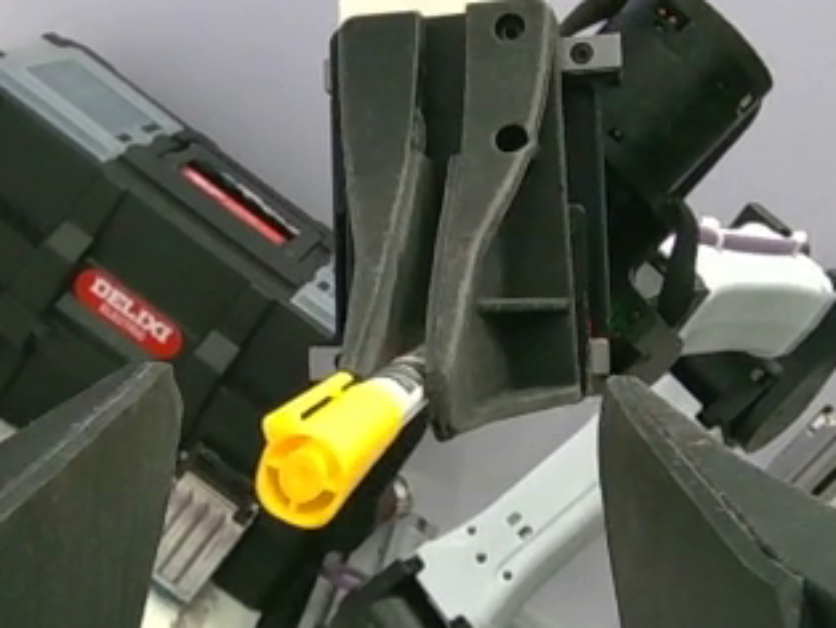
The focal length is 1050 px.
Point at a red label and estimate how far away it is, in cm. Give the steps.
Position in the image: (97, 286)
Edges: (77, 275), (179, 352)
Size in pixels = sqrt((179 - 77)^2 + (352 - 275)^2) = 128 px
Physical size ≈ 8.3 cm
Depth = focal length * physical size / size in pixels = 1050 * 8.3 / 128 = 68.1 cm
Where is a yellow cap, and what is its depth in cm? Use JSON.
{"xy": [326, 437], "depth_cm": 14.0}
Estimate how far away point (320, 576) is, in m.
0.79
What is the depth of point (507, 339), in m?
0.24
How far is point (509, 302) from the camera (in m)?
0.24
